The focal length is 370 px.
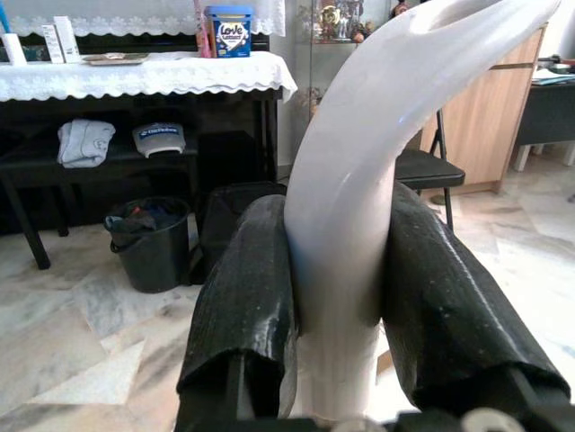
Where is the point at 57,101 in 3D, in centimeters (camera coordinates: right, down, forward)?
(-76.4, -36.4, 120.2)

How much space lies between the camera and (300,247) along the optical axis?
7.0 cm

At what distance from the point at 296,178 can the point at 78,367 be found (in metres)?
1.161

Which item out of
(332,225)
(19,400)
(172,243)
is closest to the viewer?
(332,225)

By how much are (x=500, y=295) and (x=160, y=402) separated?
1.022m

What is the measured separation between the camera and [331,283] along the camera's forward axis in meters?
0.069

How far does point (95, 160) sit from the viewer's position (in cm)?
119.9

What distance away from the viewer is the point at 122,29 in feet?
4.393

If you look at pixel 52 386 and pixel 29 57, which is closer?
pixel 52 386

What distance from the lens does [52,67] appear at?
1.174 metres

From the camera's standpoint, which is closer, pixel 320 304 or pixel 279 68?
pixel 320 304

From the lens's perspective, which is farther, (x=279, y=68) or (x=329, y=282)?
(x=279, y=68)

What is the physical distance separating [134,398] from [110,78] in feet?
3.209

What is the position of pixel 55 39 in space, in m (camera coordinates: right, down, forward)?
(-0.770, -0.569, 1.204)

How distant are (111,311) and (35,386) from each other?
0.893 ft

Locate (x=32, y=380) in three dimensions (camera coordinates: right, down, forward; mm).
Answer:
(-670, 444, 957)

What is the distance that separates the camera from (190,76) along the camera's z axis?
4.136 feet

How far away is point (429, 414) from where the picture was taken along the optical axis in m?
0.071

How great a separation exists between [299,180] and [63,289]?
1.447m

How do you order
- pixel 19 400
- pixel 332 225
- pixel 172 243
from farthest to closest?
pixel 172 243 → pixel 19 400 → pixel 332 225

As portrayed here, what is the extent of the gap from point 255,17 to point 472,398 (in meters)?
1.545

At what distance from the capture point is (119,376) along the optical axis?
962 millimetres

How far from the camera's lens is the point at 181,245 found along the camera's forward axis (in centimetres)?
121.6
